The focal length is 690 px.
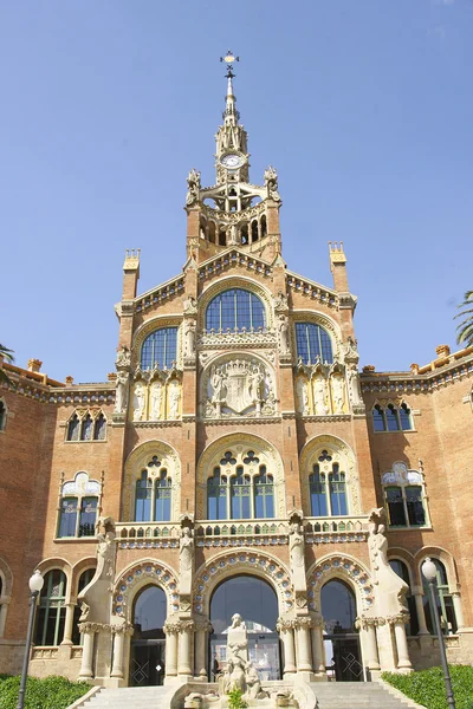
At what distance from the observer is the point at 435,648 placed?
110 ft

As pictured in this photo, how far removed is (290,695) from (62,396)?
2145 centimetres

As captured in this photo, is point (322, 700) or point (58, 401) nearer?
point (322, 700)

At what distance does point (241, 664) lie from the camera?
2734cm

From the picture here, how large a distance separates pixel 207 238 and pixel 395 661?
3018 centimetres

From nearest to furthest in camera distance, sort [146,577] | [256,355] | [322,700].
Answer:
[322,700] < [146,577] < [256,355]

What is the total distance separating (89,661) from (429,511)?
18803mm

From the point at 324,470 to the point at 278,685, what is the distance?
1130 centimetres

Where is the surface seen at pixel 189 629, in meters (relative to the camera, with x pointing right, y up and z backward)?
(-2.09, -12.30, -30.91)

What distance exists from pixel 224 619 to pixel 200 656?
2.60 metres

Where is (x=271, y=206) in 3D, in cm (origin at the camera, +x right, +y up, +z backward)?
(235, 1001, -4659)

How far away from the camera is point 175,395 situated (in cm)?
3853

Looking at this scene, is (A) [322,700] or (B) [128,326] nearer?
(A) [322,700]

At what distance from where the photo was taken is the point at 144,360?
4009 cm

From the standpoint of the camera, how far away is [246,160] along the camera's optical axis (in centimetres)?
5662

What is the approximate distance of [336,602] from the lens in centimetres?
3366

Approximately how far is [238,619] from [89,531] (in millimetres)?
11255

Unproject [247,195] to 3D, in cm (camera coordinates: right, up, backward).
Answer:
(87, 1233, -5356)

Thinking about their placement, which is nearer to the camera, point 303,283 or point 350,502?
point 350,502

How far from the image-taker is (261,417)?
3709 centimetres

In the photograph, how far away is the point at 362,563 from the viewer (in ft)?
108

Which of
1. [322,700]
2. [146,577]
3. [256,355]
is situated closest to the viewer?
[322,700]

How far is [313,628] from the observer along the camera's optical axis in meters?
31.4
